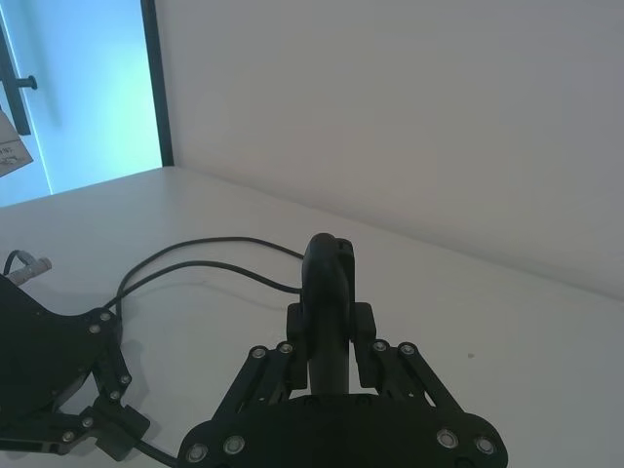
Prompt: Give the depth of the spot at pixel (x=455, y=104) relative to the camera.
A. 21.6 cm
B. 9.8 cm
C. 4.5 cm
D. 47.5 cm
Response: D

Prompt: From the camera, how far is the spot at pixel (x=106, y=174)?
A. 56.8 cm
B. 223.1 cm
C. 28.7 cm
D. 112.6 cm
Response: D

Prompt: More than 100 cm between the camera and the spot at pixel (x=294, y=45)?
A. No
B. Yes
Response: A

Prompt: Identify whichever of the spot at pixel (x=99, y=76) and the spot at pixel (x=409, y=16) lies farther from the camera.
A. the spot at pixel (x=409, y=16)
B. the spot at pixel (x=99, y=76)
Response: B

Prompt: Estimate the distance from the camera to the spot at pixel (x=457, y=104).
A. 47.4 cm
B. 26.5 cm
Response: A

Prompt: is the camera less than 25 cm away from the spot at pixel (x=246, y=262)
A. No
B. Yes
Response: A

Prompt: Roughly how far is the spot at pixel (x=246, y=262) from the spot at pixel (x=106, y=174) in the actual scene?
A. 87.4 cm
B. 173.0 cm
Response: A

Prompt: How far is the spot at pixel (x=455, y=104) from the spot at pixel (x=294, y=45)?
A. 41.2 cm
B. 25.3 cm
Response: B

